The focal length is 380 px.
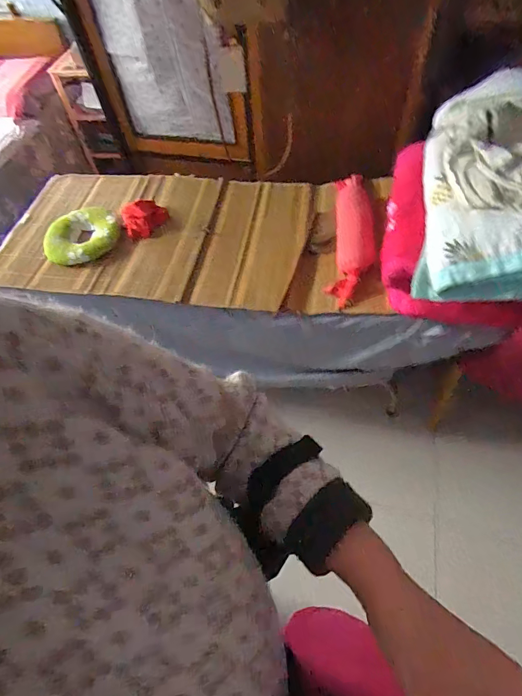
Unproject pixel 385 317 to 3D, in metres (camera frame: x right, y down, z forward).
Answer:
(0.330, -0.082, 1.021)

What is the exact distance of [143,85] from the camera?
1215 mm

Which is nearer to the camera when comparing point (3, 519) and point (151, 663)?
point (3, 519)

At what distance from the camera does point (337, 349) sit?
1128 mm

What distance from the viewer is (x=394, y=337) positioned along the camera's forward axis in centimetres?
105.8

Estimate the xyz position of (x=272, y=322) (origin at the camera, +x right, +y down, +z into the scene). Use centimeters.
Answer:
(3.2, -7.4, 110.5)

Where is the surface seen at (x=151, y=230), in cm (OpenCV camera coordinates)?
(-34.7, -37.3, 122.1)

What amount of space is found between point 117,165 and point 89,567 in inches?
77.43

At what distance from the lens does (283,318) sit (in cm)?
109.6

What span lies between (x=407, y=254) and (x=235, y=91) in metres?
0.83

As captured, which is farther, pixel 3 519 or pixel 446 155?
pixel 446 155

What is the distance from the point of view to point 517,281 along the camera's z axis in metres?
0.77

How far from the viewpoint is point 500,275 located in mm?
768

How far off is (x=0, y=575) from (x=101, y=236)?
1216 millimetres

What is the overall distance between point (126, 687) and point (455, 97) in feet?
4.83

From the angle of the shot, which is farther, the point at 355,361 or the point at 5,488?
the point at 355,361

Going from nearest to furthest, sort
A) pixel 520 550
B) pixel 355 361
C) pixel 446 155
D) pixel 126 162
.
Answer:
1. pixel 446 155
2. pixel 355 361
3. pixel 520 550
4. pixel 126 162

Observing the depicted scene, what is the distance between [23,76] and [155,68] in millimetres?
765

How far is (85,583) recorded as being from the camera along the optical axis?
174 mm

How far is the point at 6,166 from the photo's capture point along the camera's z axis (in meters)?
1.59

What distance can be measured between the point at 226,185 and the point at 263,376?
0.66m

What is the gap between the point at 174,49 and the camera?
1.05 metres

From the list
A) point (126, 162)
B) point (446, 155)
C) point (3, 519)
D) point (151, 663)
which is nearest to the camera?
point (3, 519)
